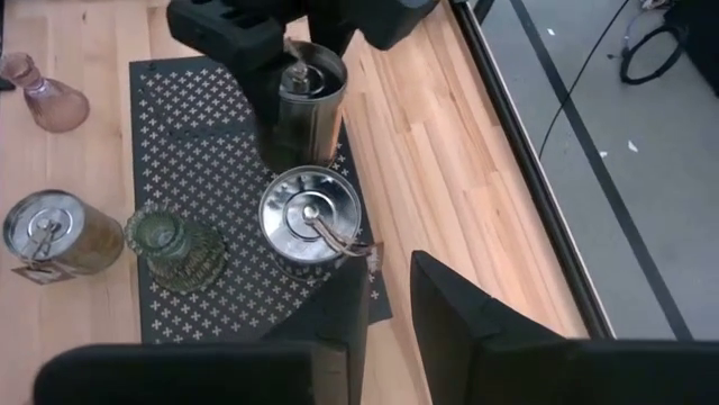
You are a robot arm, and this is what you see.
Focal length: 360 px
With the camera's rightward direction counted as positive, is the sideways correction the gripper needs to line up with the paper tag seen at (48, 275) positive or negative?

Negative

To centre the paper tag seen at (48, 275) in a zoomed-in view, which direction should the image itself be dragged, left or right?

Right

